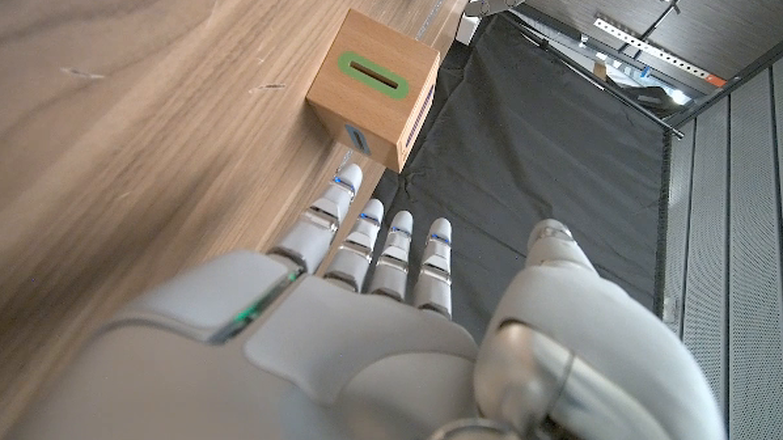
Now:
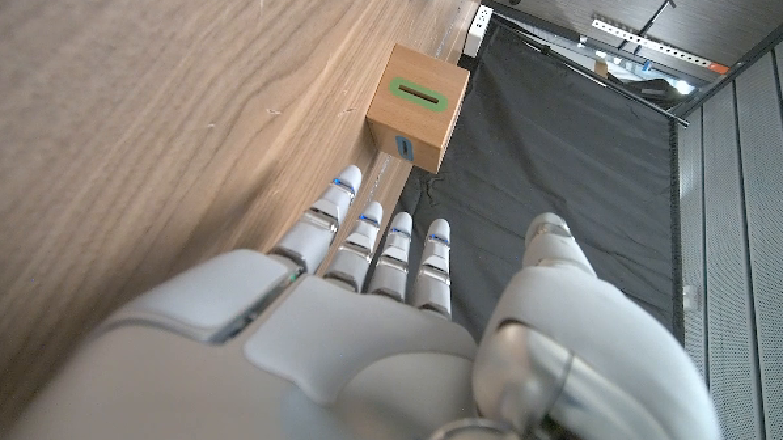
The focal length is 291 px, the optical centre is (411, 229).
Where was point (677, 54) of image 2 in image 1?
[677, 62]
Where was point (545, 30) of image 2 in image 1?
[546, 25]
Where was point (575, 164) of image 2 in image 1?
[564, 169]
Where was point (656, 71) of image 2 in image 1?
[654, 78]
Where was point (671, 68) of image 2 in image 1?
[669, 77]
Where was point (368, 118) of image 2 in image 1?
[309, 100]
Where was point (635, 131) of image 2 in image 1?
[629, 139]
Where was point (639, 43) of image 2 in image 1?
[640, 48]
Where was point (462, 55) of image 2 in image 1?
[455, 41]
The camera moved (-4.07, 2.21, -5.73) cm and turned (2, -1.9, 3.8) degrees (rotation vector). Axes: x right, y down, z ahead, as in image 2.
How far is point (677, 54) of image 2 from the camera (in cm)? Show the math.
In image 1: (677, 62)
Lens distortion: small, but non-square pixels can throw off triangulation
Depth ≈ 179.8 cm
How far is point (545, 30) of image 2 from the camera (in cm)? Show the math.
In image 1: (546, 25)
Lens distortion: small, but non-square pixels can throw off triangulation
Depth ≈ 194.8 cm
